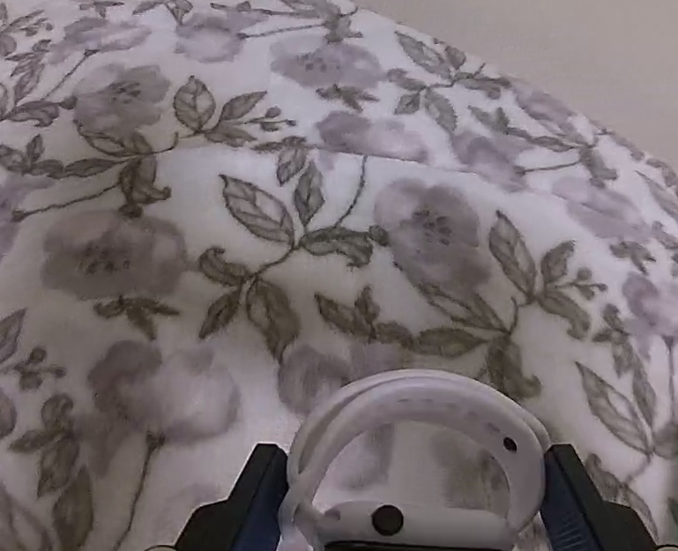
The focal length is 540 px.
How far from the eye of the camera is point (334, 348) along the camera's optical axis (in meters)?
0.240

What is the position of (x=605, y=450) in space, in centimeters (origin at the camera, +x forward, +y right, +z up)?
(23.5, 13.1, -8.6)

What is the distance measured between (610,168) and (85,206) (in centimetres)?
33.9

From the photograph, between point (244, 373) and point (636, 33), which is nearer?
point (244, 373)

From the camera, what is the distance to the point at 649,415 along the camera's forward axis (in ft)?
0.820

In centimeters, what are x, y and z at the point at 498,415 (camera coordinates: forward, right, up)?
(11.9, 3.7, -3.2)

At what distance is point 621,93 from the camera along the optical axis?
1.204ft

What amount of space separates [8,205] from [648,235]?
392 millimetres

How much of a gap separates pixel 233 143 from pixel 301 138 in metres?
0.041

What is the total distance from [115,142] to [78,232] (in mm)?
62

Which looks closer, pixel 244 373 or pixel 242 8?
pixel 244 373

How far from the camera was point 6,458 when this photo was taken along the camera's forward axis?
184 mm

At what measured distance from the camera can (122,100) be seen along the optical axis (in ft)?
0.977

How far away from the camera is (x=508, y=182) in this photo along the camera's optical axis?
1.014 feet

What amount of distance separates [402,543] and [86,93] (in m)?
0.313

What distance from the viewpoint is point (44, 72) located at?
0.302 m

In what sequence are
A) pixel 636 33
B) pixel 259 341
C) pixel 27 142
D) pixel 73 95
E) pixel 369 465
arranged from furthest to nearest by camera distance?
pixel 636 33
pixel 73 95
pixel 27 142
pixel 259 341
pixel 369 465

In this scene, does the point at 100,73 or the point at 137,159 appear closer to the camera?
the point at 137,159

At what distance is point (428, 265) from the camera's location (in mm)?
274

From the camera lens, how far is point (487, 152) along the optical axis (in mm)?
329

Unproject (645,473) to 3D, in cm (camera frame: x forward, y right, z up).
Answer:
(23.1, 15.5, -10.1)

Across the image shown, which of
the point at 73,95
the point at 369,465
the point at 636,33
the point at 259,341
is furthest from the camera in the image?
the point at 636,33

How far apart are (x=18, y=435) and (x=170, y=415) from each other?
0.069m
